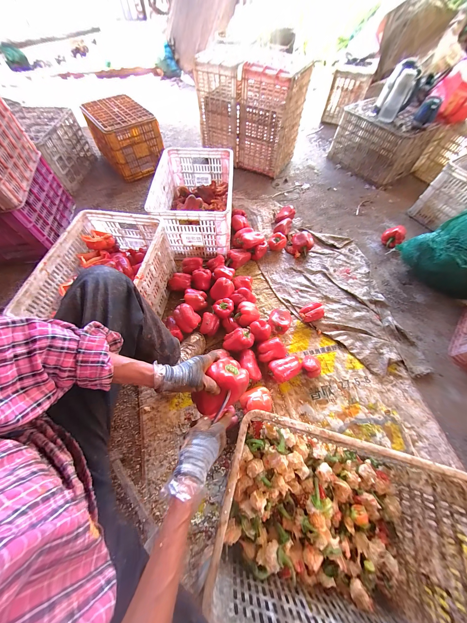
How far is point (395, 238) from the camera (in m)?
1.10
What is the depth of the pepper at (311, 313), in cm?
92.0
